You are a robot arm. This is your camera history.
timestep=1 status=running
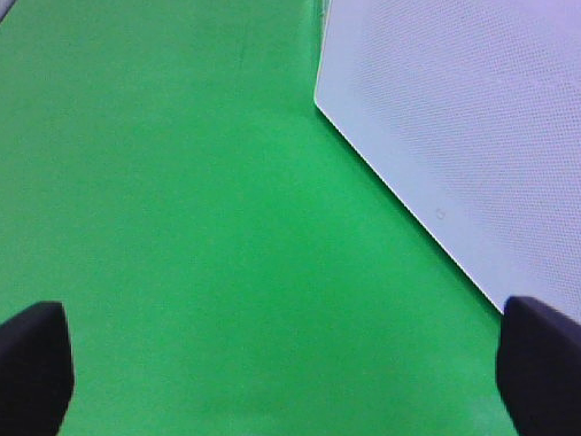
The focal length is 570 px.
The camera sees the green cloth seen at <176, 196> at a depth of 467 mm.
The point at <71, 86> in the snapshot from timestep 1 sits 542 mm from the camera.
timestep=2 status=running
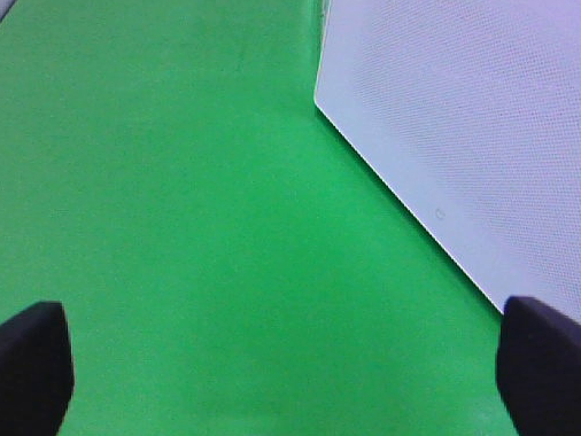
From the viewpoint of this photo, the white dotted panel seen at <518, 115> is 337 mm away.
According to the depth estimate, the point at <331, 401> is 372 mm from the camera.
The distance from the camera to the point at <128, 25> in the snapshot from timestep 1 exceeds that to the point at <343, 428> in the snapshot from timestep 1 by 246 mm.
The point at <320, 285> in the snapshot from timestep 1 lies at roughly 425 mm from the camera.
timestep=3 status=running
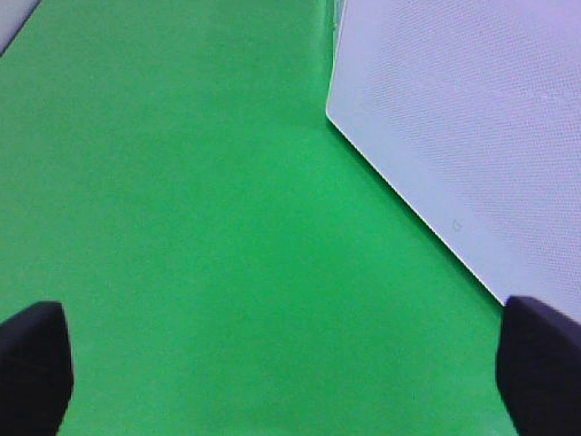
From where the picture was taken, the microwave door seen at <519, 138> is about 358 mm away.
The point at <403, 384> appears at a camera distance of 394 mm.
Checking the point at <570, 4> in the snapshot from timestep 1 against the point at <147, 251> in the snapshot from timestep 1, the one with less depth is the point at <570, 4> in the snapshot from timestep 1.
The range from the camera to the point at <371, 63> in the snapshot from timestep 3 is 463 mm.
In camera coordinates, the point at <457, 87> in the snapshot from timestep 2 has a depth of 371 mm.
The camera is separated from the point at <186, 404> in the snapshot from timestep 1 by 364 mm.
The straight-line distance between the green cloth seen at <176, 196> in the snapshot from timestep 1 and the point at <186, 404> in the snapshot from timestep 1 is 172 mm.
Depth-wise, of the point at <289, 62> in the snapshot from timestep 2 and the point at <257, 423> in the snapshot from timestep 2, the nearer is the point at <257, 423> in the snapshot from timestep 2.
